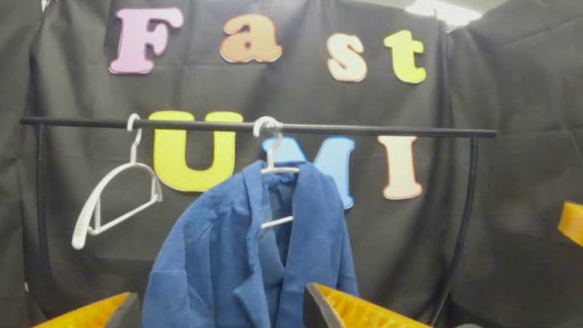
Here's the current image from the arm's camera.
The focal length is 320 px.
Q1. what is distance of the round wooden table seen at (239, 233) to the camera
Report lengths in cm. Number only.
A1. not found

Q2. Give the depth of the blue jacket seen at (240, 296) relative to the camera. Report lengths in cm. Number only.
A2. 39.3

Q3. What's the depth of the point at (284, 30) in this frame (cm)? Number only.
A3. 118.7

Q4. Am I right that the point at (194, 119) is closer to the camera than the point at (436, 219), or not? Return a boolean.
A4. true

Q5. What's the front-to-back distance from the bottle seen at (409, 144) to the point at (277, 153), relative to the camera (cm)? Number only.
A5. not in this picture

